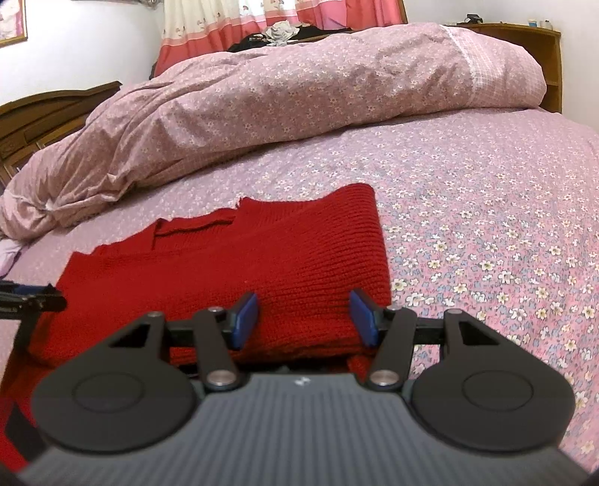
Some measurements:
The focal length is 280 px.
**Question:** Give me the depth of the flowered sheet located at [487, 224].
**Answer:** 0.210 meters

**Question:** Give me the depth of the rumpled pink floral duvet located at [300, 94].
**Answer:** 0.454 meters

**Question:** Give me the depth of point [301, 37].
**Answer:** 1.922 meters

**Question:** Give me the depth of point [450, 18].
**Answer:** 1.741 meters

**Question:** Give me the depth of point [203, 234].
**Answer:** 0.319 meters

**Question:** Give me the depth of point [522, 146].
**Answer:** 0.311 meters

**Question:** Point [297, 328] vs point [206, 46]: is the first one nearer the camera?
**Answer:** yep

**Question:** Depth reading at point [233, 194]?
**Answer:** 0.399 meters

